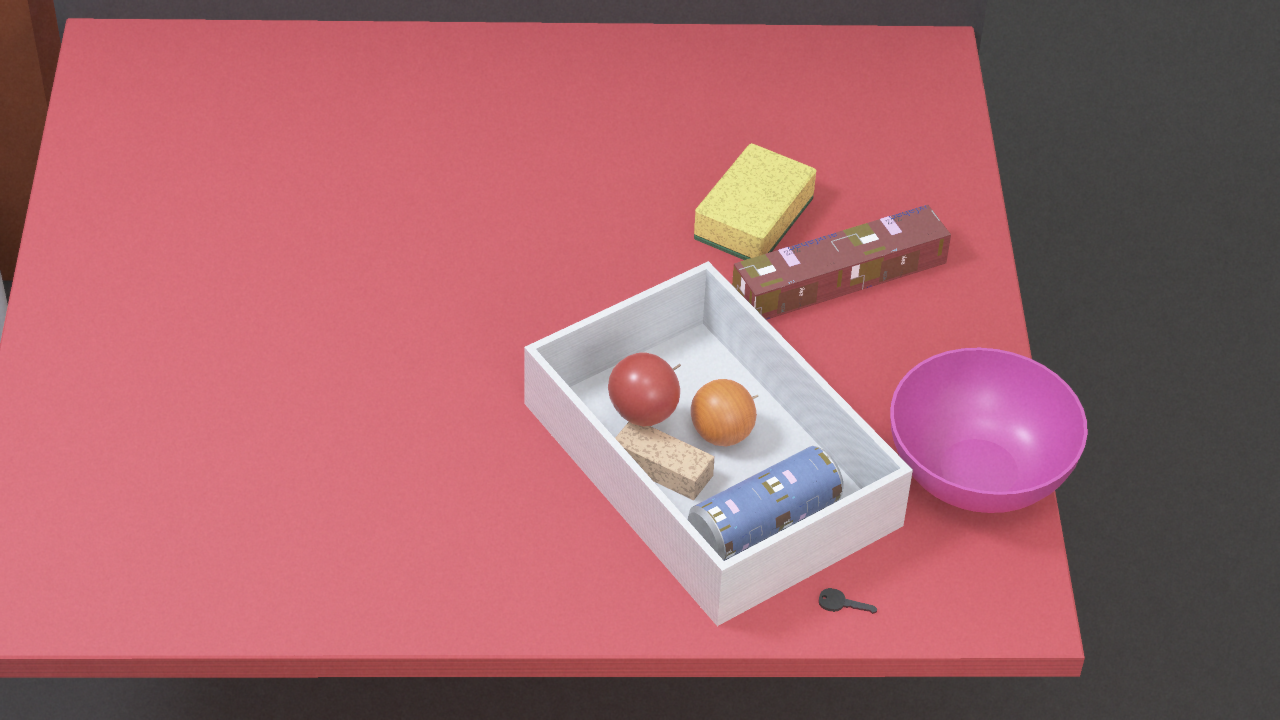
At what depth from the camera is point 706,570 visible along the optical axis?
211.0 cm

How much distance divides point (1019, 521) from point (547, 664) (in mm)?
438

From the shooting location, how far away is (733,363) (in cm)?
234.2

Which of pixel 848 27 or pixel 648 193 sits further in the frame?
pixel 848 27

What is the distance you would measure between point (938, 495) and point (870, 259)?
29.3 centimetres

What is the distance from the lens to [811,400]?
2254mm

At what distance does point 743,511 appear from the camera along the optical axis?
2.15 metres

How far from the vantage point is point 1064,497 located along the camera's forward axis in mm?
3086

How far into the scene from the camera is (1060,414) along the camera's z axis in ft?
7.40

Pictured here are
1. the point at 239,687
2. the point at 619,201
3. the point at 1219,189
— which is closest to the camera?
the point at 619,201

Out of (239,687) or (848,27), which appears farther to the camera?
(239,687)

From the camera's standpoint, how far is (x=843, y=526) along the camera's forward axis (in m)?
2.16

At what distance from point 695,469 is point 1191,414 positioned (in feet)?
3.82

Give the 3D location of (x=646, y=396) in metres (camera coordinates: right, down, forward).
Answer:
(0.006, 0.032, 2.206)

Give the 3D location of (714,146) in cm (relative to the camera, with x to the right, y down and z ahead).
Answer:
(7.5, -21.4, 254.9)

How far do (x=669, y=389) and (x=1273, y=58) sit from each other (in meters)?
1.76

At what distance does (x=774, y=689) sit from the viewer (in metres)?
2.88
